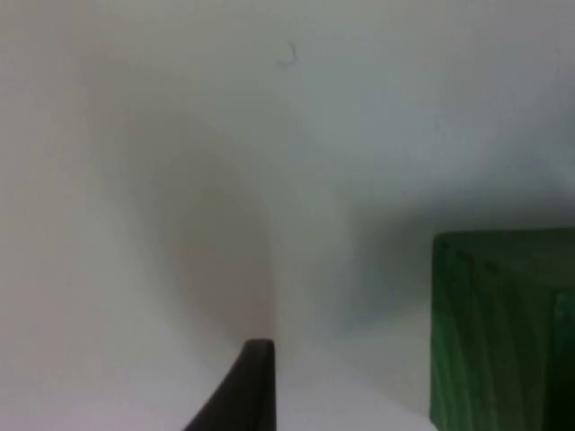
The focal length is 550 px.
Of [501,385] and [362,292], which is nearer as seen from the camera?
[501,385]

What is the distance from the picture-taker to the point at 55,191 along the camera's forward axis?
0.126 metres

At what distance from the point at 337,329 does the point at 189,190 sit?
50mm

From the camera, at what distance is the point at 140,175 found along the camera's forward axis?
127 mm

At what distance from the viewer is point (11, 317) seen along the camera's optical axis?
0.424 feet

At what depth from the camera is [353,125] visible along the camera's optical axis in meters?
0.131

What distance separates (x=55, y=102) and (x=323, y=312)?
3.10 inches

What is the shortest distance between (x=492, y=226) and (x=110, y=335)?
9.7 cm

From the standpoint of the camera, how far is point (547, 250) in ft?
0.376

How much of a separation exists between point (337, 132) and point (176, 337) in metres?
0.063

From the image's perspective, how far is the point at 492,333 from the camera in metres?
0.106

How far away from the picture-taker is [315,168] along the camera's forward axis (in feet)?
0.431

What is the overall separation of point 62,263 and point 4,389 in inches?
1.33

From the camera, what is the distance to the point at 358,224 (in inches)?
5.30

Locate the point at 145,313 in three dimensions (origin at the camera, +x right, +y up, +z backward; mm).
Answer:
(-35, -21, -133)

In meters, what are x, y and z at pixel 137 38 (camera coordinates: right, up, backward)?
(-0.034, 0.041, -0.122)

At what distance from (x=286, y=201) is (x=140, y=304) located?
0.043 meters

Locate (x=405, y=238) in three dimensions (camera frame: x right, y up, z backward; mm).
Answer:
(28, -3, -136)

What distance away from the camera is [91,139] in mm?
125

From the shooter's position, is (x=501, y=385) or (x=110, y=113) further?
(x=110, y=113)
